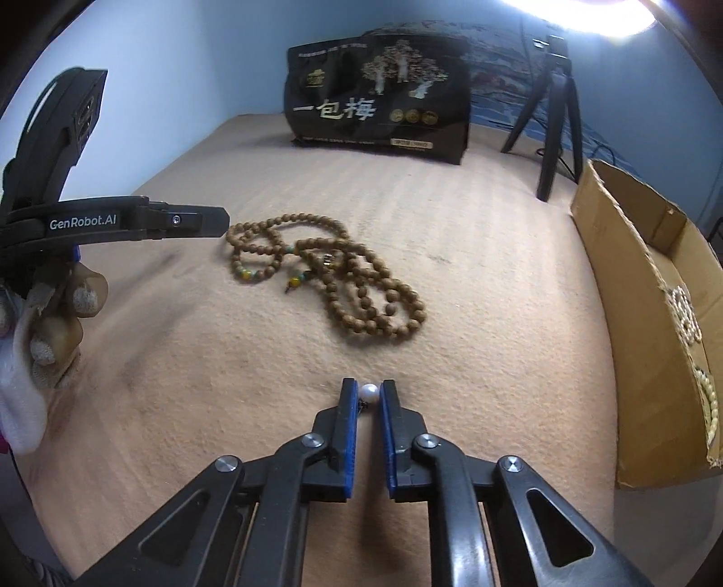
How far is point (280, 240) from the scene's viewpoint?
19.1cm

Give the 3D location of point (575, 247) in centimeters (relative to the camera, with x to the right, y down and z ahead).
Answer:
(17.7, -5.5, 17.8)

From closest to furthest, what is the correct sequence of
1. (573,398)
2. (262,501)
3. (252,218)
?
1. (262,501)
2. (573,398)
3. (252,218)

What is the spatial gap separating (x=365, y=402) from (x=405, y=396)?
0.71 inches

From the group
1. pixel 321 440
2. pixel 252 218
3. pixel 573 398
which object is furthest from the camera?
pixel 252 218

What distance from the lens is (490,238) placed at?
18.5cm

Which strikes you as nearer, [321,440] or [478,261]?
[321,440]

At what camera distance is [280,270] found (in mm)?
176

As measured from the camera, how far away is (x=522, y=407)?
0.366 feet

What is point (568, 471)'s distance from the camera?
8.9 centimetres

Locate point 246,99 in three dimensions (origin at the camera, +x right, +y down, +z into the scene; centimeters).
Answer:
(-28.2, -51.8, 47.9)

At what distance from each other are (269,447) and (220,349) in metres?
0.065

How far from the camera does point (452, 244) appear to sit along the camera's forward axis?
18.1cm

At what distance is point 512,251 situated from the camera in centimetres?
17.6

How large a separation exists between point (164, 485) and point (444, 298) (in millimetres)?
187

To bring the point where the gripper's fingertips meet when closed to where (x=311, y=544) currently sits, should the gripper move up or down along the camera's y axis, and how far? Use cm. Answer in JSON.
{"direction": "down", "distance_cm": 5.8}

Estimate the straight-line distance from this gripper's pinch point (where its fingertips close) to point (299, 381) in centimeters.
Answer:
3.2

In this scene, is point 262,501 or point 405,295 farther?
point 405,295

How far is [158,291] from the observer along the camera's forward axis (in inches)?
6.99

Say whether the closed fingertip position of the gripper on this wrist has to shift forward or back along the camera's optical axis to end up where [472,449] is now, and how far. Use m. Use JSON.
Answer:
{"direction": "back", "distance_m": 0.026}

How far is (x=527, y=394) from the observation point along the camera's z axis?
11.5cm

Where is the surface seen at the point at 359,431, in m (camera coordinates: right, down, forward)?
(-0.002, 0.051, 0.114)

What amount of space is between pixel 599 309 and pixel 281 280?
216 mm

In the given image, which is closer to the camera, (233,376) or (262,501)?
(262,501)

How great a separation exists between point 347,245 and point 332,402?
0.093m

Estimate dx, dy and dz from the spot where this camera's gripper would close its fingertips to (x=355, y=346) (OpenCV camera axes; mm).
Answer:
(-5, -21, 10)

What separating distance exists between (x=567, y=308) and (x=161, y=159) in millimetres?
637
